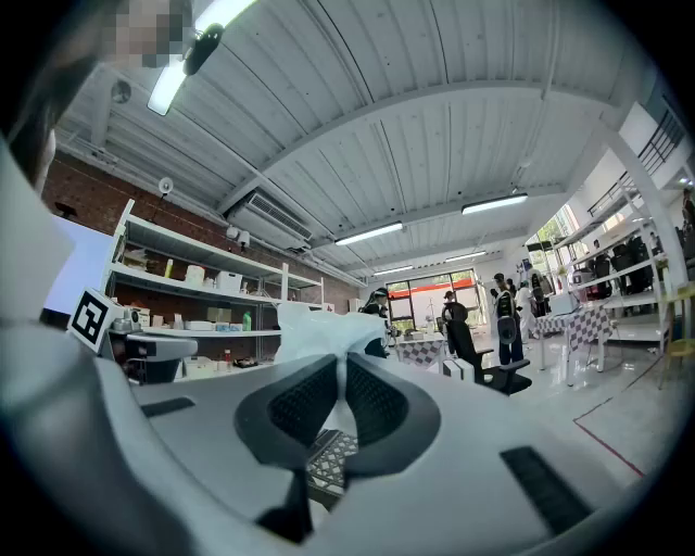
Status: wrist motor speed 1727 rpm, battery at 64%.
(1) Can you tell me whether the spot at (373, 265) or the spot at (375, 286) is closer to the camera?
Solution: the spot at (373, 265)
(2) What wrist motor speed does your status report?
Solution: 1727 rpm
(3) How far back from the lens is the spot at (434, 288) in metres?
Solution: 5.08 m
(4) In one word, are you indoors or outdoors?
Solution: Indoors
(5) Who's closer to the camera, the white wad at (316, 332) or the spot at (315, 160)?
Solution: the white wad at (316, 332)
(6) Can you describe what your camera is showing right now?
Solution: My gripper is holding a crumpled white material in a large workshop-like room, with shelves along the sides and several people standing in the background.
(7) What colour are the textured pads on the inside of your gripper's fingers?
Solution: They are black.
(8) What distance separates the spot at (361, 207) from the camera in metres?
Solution: 2.58 m
